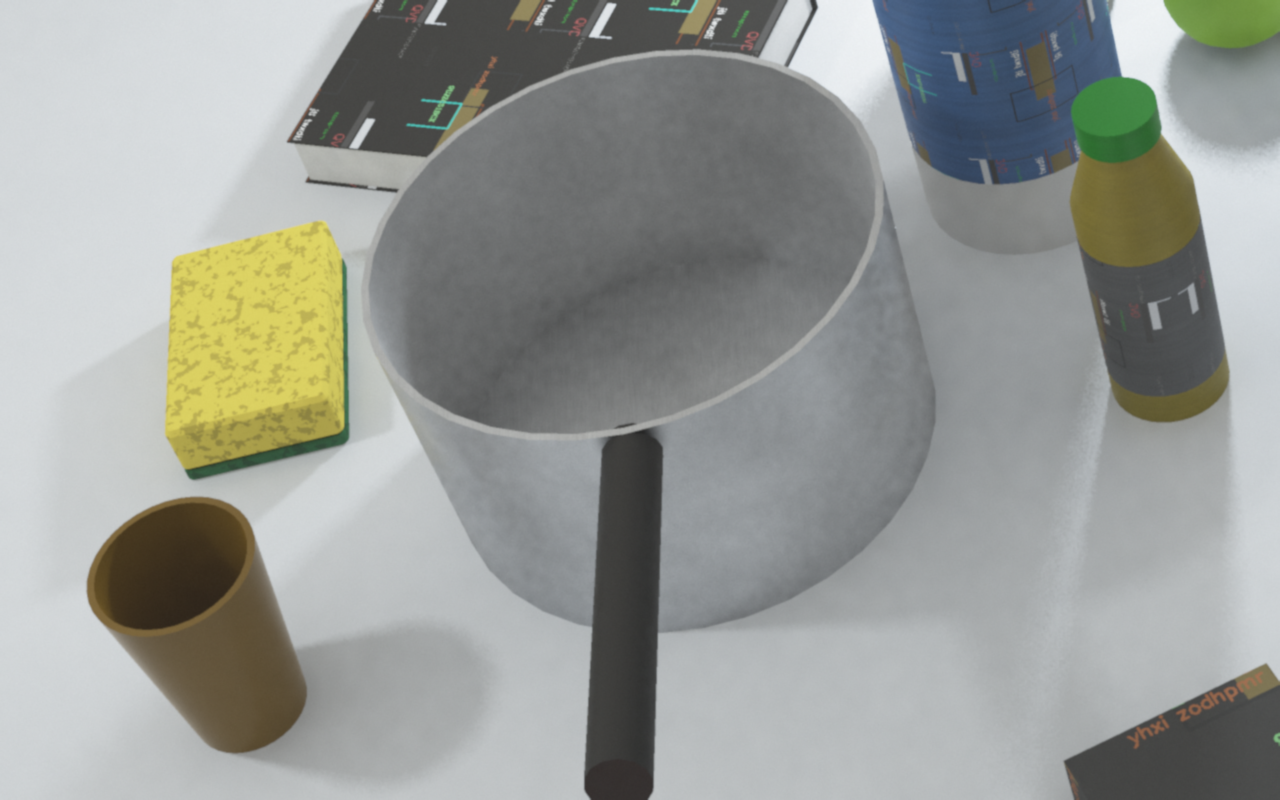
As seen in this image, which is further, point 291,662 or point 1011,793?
point 291,662

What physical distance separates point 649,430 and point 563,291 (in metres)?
0.213

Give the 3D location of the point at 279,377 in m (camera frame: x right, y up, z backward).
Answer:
(-0.147, 0.009, -1.308)

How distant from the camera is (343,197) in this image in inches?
55.88

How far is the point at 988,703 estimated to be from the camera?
1.144 meters

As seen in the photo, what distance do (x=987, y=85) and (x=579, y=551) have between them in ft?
0.781

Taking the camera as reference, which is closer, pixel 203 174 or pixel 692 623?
pixel 692 623

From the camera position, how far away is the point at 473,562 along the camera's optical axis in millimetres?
1253

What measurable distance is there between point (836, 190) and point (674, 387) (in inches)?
4.08

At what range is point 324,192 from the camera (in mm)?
1425

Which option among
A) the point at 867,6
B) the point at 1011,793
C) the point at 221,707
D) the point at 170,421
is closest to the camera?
the point at 1011,793

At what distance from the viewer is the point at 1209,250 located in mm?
1263

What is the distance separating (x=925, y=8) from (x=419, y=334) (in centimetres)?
23.3

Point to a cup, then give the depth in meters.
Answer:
(216, 651), 1.166 meters

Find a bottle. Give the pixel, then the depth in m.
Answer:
(1145,256), 1.145 m

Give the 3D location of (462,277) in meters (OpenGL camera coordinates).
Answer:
(-0.071, 0.049, -1.276)

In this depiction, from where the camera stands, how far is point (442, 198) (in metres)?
1.253

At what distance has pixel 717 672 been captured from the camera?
118.5 cm

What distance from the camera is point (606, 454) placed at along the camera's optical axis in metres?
1.115
